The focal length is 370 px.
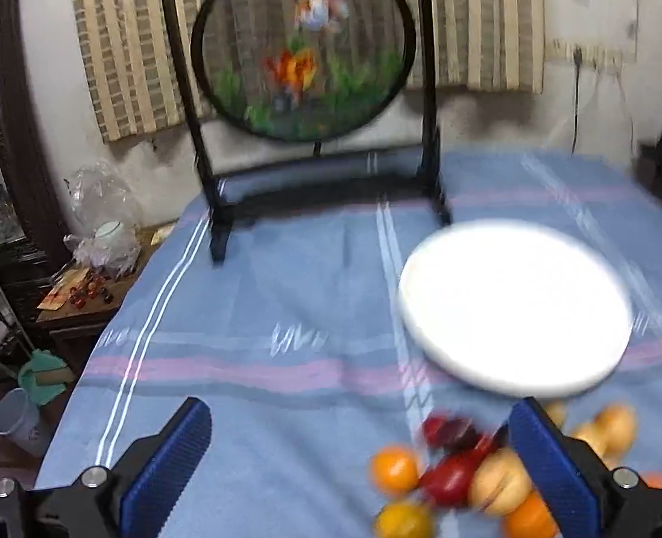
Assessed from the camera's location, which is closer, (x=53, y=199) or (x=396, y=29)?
(x=396, y=29)

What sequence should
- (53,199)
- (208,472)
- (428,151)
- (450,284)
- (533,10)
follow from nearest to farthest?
(208,472), (450,284), (428,151), (533,10), (53,199)

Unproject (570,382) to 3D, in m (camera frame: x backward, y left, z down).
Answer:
(-0.250, -0.197, 0.092)

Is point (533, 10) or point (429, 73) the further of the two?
point (533, 10)

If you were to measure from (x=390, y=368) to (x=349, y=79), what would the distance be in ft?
1.24

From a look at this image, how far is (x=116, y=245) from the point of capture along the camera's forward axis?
1088 millimetres

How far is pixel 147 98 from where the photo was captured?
97.4cm

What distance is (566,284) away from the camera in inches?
14.70

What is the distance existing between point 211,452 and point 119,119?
47.23 inches

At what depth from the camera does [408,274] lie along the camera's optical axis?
0.39 meters

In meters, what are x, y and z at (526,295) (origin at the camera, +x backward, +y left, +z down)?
(-0.375, -0.219, 0.028)

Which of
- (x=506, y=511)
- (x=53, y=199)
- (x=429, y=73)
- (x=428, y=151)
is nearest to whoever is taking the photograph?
(x=506, y=511)

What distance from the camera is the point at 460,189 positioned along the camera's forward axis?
1.922 ft

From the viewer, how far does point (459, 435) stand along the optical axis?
0.23 m

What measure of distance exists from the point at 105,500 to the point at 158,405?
0.30 metres

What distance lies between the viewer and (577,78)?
0.93m

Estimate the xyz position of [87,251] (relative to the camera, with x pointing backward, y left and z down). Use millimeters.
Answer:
(-1075, 838, -72)

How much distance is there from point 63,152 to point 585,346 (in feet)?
5.51

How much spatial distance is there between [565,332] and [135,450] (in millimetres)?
383

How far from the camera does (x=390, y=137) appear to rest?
1.16 meters

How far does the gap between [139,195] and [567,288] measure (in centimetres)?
140.2

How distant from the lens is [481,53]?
824 millimetres

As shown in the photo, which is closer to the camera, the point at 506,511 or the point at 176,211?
the point at 506,511
